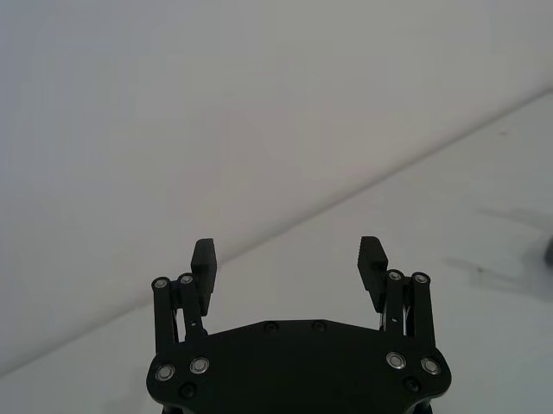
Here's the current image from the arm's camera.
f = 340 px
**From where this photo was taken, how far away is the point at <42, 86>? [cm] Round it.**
Approximately 21cm.

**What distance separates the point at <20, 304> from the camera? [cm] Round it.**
Estimated at 27cm.

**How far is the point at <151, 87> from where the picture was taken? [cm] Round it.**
It's about 25cm away.

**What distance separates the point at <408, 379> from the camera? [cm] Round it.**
Its depth is about 9cm.

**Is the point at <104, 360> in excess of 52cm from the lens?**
no

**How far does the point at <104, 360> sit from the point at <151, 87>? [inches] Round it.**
8in or so.

